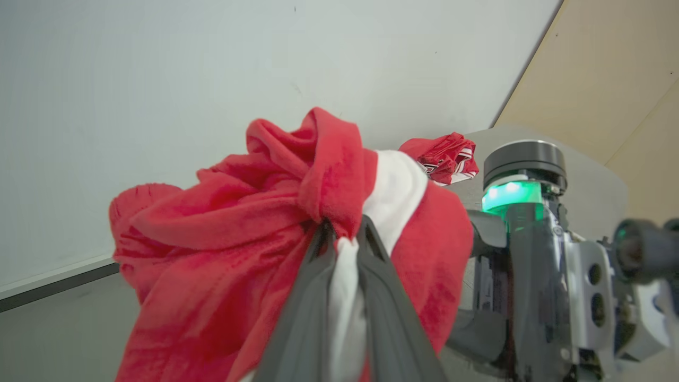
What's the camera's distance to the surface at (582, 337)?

9 cm

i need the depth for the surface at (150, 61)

45 cm

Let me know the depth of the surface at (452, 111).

121 cm

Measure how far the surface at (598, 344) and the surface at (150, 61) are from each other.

63 cm

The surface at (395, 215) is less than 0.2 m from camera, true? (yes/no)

Yes

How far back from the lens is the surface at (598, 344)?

9 cm

